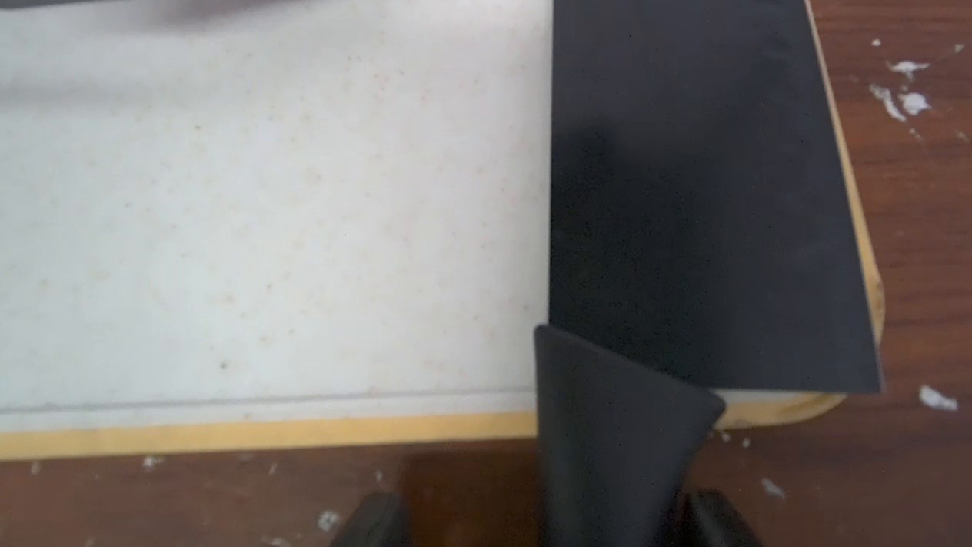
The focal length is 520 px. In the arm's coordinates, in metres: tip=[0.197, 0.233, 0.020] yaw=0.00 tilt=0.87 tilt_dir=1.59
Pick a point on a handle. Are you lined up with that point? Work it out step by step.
Handle: at (604, 466)
Where the gripper would land if lowered vertically: (521, 502)
Offset right in the picture ≈ 0.016 m
Offset up in the picture ≈ 0.006 m
Picture right, in the arm's axes = (cos(yaw), sin(yaw)) = (cos(0.00), sin(0.00)) = (1.000, 0.000)
Picture up, in the arm's axes = (-sin(yaw), cos(yaw)) = (0.000, 1.000)
Move = offset right · picture right + offset up · picture up = 0.016 · (1.000, 0.000) + 0.006 · (0.000, 1.000) = (0.016, 0.006) m
New position = tip + move = (0.197, 0.233) + (0.016, 0.006) = (0.213, 0.239) m
Distance to move = √(0.016² + 0.006²) = 0.017 m
Lined up (within 0.02 m)? 0.017 < 0.02, so yes
